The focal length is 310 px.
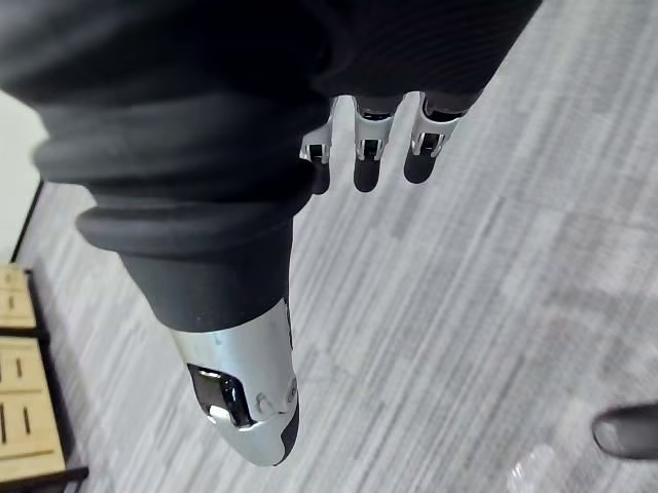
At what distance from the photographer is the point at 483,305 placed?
2.019 ft

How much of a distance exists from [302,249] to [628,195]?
0.745 meters

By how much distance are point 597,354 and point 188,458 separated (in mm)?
1160

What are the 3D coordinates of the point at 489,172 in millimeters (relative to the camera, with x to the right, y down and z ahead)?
(371, -189, 679)

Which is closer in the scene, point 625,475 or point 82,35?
point 82,35

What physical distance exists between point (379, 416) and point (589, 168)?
646mm

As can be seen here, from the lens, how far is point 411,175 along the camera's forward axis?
0.175 metres

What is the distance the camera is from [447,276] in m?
0.672

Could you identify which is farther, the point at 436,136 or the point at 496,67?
the point at 436,136

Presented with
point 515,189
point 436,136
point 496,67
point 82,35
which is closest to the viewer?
point 82,35

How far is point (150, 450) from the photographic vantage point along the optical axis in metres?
1.181

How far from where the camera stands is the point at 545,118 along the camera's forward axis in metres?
0.638

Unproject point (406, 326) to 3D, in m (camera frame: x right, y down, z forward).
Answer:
(0.194, 0.153, 0.699)

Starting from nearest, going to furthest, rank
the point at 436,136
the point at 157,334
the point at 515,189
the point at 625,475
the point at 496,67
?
the point at 496,67
the point at 436,136
the point at 625,475
the point at 515,189
the point at 157,334

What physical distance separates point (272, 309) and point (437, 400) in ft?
2.158

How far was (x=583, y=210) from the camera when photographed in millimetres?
567

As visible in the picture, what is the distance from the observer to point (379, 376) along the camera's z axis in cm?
70.8

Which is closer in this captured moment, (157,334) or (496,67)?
(496,67)

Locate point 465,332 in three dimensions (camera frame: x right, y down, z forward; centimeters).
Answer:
(29.1, 14.9, 62.3)

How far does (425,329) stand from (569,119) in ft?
1.675

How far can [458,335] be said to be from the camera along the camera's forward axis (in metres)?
0.628

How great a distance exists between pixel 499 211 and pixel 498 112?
0.788 feet

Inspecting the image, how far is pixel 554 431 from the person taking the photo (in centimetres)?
51.7
